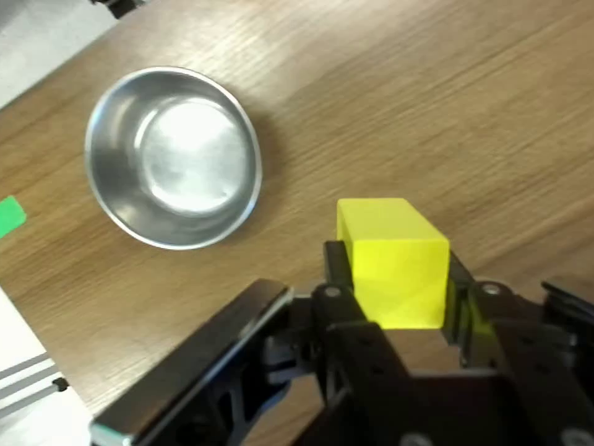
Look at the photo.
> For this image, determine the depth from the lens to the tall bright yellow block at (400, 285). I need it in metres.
0.144 m.
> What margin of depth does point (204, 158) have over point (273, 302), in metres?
0.226 m.
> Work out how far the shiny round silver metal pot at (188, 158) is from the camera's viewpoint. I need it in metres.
0.344 m.
